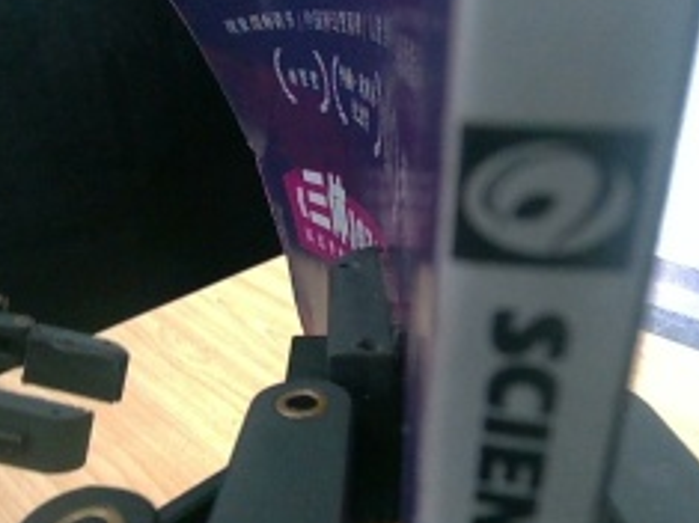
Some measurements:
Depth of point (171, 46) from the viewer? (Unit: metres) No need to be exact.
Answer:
About 1.23 m
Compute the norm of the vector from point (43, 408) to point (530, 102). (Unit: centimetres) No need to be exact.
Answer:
About 22 cm
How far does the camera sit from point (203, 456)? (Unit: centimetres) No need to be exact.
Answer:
About 41 cm
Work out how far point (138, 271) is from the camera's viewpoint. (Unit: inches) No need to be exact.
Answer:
About 52 in
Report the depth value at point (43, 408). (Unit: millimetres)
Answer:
About 212 mm
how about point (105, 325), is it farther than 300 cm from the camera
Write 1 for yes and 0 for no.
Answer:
0
